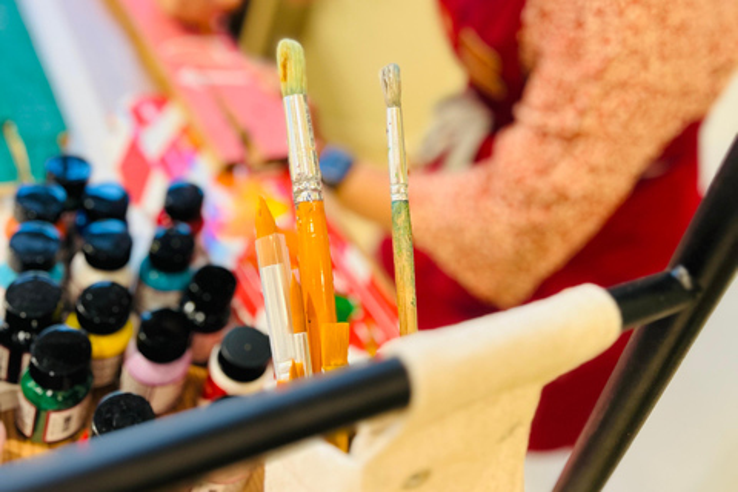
The pink paint bottle seen at x=159, y=359 vs the black metal rod seen at x=654, y=297, which is nearer the lens?
=> the black metal rod
The paintbrush seen at x=308, y=197 vs the yellow paint bottle seen at x=105, y=326, which is nearer the lens?
=> the paintbrush
The surface at x=560, y=406 vs the black bottle cap seen at x=209, y=299, which is nearer the lens?
=> the black bottle cap seen at x=209, y=299
